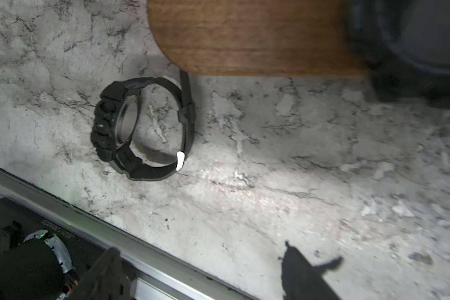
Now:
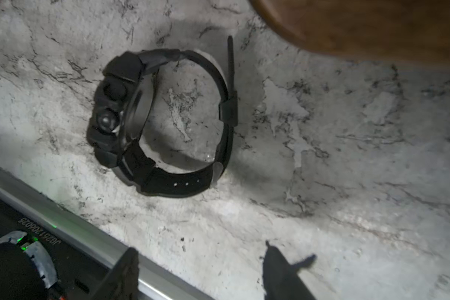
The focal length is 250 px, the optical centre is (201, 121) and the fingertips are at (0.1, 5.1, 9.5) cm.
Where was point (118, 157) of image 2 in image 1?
[112, 153]
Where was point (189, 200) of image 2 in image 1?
[169, 187]
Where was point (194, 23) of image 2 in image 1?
[163, 59]
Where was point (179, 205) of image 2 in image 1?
[162, 192]
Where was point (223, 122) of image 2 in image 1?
[181, 123]
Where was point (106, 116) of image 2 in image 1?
[102, 123]
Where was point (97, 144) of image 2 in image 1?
[97, 143]
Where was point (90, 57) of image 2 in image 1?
[93, 88]
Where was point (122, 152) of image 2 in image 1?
[115, 150]
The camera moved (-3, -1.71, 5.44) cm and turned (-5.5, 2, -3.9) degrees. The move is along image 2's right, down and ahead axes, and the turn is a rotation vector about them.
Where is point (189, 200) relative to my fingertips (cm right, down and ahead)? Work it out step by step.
Same point in image 1: (169, 187)
Lens distortion: small
With the camera's turn undone = (169, 187) rotated by (5.5, -2, 3.9) degrees = (157, 160)
Disparity in y = 160 - 200 = -40 px
Pixels from centre = 160 - 121 = 39 px
Depth = (focal length × move down - pixels from centre × move ahead) / disparity = (250 × (-1.71) - 39 × 5.44) / (-40) = (-427.5 - 212.16) / (-40) = -639.66 / (-40) = 16.0 cm
Right of the camera ≈ -0.7 cm
Down from the camera ≈ 4.7 cm
From the fingertips = (right, down, depth) - fingertips = (-0.7, 4.7, 16.0) - (0.1, 5.1, 9.5) = (-0.8, -0.4, 6.5) cm
Between the fingers? no
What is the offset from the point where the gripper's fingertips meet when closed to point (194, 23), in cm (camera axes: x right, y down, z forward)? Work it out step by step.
Same point in image 1: (163, 59)
Lens distortion: small
With the camera's turn undone = (163, 59) rotated by (5.5, -2, 3.9) degrees = (158, 30)
Disparity in x = 158 - 194 = -36 px
Pixels from centre = 158 - 201 = -43 px
Depth = (focal length × move right - pixels from centre × move ahead) / disparity = (250 × (-3) - (-43) × 5.44) / (-36) = (-750 - (-233.92)) / (-36) = -516.08 / (-36) = 14.3 cm
Right of the camera ≈ -0.4 cm
Down from the camera ≈ -5.2 cm
From the fingertips = (right, down, depth) - fingertips = (-0.4, -5.2, 14.3) - (0.1, 5.1, 9.5) = (-0.5, -10.3, 4.8) cm
Between the fingers? no
